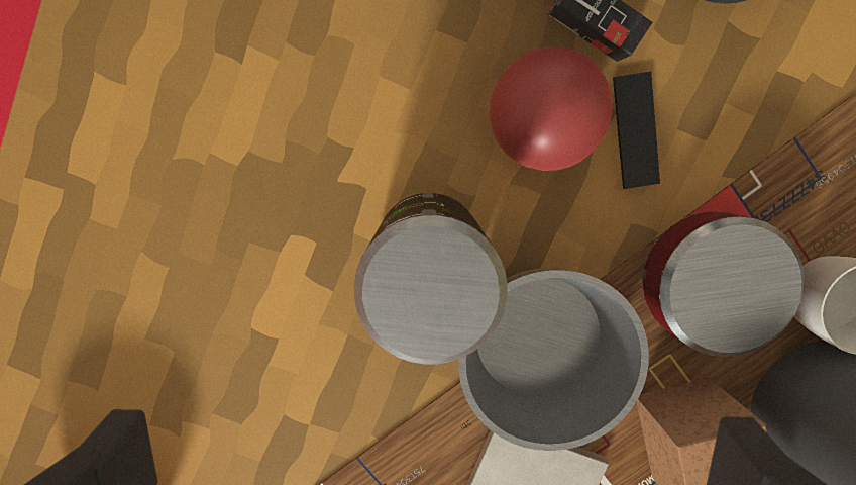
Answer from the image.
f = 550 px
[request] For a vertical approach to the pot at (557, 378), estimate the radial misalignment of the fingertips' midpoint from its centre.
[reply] 96 mm
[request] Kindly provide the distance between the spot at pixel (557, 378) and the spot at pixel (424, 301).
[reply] 169 mm
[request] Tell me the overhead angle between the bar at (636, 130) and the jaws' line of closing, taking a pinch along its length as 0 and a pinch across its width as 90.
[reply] 81 degrees
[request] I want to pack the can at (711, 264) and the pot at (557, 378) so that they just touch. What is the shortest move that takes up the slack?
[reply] 20 mm
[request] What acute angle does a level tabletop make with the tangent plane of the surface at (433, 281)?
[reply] 0 degrees
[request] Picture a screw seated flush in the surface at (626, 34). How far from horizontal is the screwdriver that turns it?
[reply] 90 degrees
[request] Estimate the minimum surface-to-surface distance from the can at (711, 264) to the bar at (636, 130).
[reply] 26 mm
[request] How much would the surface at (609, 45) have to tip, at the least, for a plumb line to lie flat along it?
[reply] 1 degree
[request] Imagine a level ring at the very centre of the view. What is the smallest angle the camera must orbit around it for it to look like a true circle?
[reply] 10 degrees
